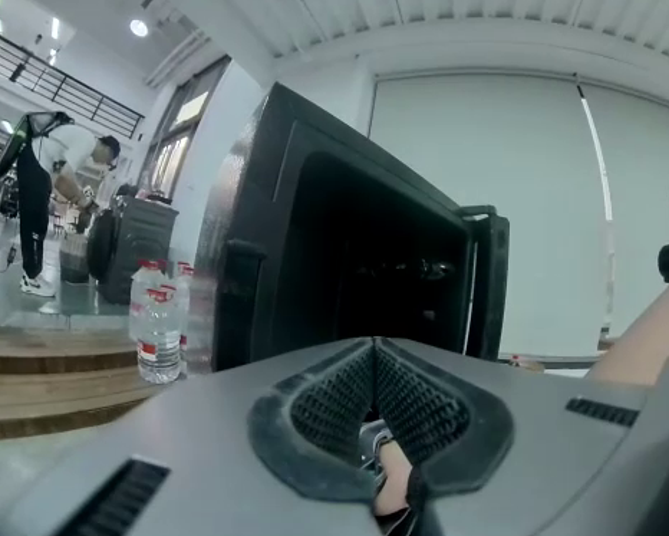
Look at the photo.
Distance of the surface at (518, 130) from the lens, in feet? 3.4 ft, roughly.
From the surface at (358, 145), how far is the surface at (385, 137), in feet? Roughly 5.6 ft.
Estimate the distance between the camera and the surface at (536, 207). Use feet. 3.3 ft, roughly.
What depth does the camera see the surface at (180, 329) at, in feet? Its depth is about 4.1 ft.
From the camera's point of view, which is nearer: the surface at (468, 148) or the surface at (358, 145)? The nearer one is the surface at (358, 145).
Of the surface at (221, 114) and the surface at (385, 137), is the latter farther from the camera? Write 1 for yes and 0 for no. 0
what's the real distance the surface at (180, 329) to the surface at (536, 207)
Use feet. About 7.8 ft.
